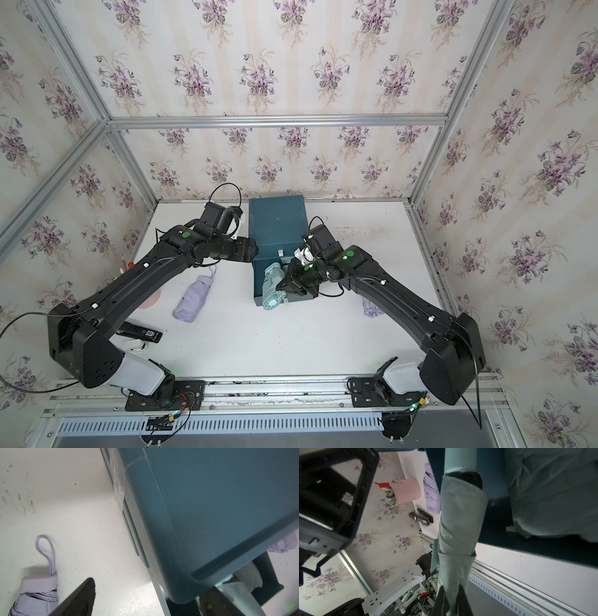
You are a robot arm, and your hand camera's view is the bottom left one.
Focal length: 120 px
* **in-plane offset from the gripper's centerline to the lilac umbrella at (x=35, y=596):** Left: 7.9 inches / down: 5.2 inches.
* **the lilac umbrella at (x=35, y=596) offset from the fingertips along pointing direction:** 2.8 inches.
